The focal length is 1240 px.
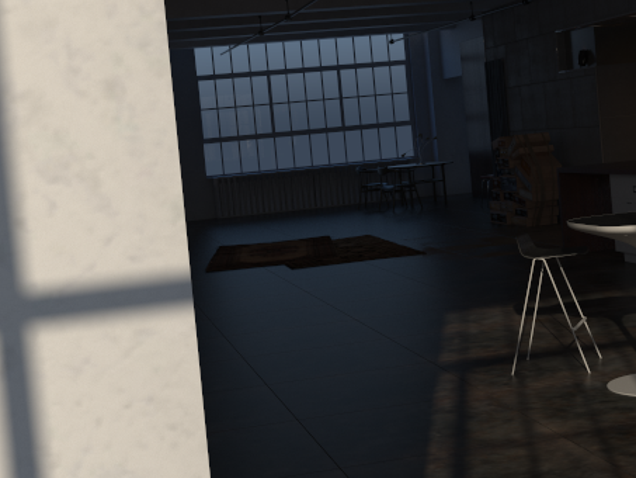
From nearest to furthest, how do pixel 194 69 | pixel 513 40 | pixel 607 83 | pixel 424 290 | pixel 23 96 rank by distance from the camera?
pixel 23 96 → pixel 424 290 → pixel 607 83 → pixel 513 40 → pixel 194 69

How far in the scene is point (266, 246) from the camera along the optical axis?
17.9 meters

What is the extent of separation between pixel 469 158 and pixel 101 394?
24.1 metres

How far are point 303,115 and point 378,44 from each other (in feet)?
7.44

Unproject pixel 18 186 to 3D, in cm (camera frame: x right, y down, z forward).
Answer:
(-33, -6, 140)

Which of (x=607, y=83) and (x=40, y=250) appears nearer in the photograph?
(x=40, y=250)

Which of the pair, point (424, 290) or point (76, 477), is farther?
point (424, 290)

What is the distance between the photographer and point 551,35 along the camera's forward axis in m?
17.7

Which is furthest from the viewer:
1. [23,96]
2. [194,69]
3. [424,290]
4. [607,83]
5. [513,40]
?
[194,69]

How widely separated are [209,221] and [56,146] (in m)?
24.0

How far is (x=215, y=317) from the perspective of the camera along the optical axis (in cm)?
1139

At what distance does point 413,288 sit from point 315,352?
122 inches

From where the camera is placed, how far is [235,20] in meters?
20.5

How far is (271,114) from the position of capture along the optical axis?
86.7ft

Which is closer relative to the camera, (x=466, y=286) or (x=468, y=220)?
(x=466, y=286)

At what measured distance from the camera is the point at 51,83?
140cm

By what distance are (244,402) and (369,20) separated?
1627cm

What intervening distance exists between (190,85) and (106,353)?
24866mm

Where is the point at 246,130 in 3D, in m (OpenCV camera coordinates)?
(-1.51, -2.31, 26.36)

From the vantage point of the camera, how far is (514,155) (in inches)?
691

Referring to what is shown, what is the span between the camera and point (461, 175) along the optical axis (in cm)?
2682

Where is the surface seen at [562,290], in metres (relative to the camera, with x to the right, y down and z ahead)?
(2.16, 0.45, 10.93)

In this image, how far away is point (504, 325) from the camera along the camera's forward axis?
9394 millimetres
